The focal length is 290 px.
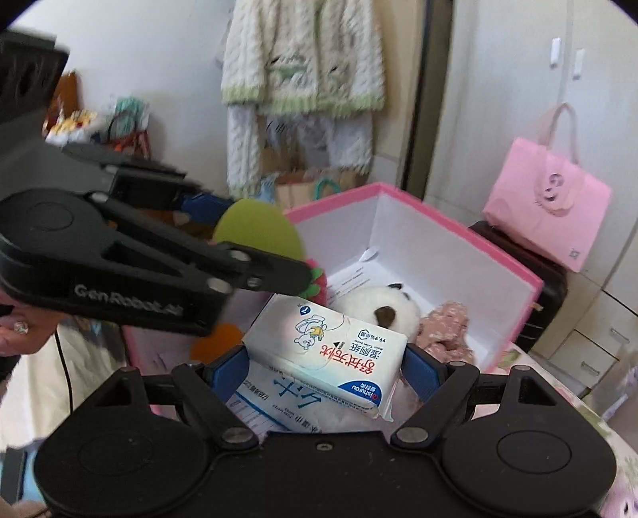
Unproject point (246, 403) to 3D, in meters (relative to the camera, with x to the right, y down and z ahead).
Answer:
(-0.064, 0.100, 0.223)

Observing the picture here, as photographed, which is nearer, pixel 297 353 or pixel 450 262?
pixel 297 353

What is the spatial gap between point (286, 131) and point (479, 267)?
1.365 m

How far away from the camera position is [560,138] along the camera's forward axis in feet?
1.792

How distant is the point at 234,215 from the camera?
0.149 m

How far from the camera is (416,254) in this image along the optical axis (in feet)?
1.043

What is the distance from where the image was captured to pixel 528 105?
0.565 m

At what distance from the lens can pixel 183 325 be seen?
0.286 feet

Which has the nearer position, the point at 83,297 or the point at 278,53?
the point at 83,297

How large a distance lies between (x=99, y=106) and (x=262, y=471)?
4.638 ft

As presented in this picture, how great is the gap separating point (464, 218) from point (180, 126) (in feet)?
4.167

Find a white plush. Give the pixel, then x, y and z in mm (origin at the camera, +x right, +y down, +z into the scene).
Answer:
(377, 309), at (42, 21, 230)

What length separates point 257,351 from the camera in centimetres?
13.1

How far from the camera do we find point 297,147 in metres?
1.409

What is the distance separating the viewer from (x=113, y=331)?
0.758m

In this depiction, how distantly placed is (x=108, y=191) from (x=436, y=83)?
106.5cm

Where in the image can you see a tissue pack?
[330, 355]

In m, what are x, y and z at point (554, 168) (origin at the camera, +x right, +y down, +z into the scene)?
(0.598, -0.293, 0.552)

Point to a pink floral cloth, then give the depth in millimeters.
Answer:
[445, 330], 224 millimeters

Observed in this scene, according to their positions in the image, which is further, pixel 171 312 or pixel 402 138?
pixel 402 138
